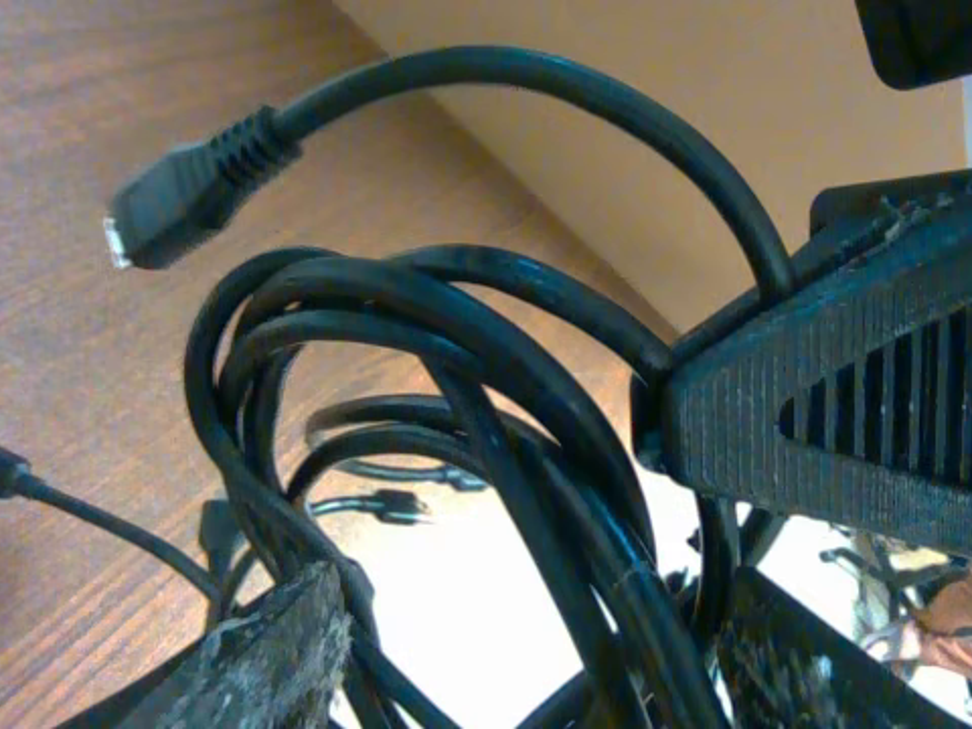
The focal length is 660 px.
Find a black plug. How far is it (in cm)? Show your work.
Position in the image: (175, 205)
Endpoints: (169, 152), (222, 226)
Apparent size = sqrt((222 - 169)^2 + (226 - 152)^2) = 91 px
Actual size ≈ 1.4 cm
Depth = focal length * actual size / apparent size = 660 * 1.4 / 91 = 10.2 cm
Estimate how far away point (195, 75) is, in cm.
58.8
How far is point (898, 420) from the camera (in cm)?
9.7
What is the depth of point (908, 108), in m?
0.660
